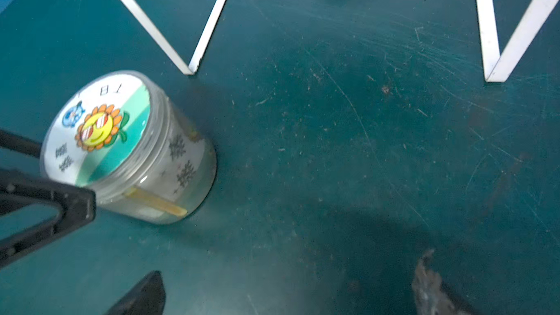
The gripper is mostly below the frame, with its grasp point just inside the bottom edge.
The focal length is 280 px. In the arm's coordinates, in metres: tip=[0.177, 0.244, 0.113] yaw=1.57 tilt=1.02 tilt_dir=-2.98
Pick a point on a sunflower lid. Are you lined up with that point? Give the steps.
Sunflower lid: pixel (97, 127)
Spot straight below the gripper: (324, 303)
Gap right in the image ≈ -0.135 m
Gap up in the image ≈ 0.095 m
Image right, in the arm's axes = (cos(yaw), sin(yaw)) = (cos(1.57), sin(1.57)) = (0.001, 1.000)
Image up, in the arm's axes = (-sin(yaw), cos(yaw)) = (-1.000, 0.001)
Move = gap right × image right + gap up × image up = -0.135 × (0.001, 1.000) + 0.095 × (-1.000, 0.001) = (-0.095, -0.135) m
Target = tip + move = (0.177, 0.244) + (-0.095, -0.135) = (0.082, 0.109) m
Distance to move = √((-0.095)² + (-0.135)²) = 0.165 m
Lined up (within 0.02 m)? 0.165 ≥ 0.02, so no
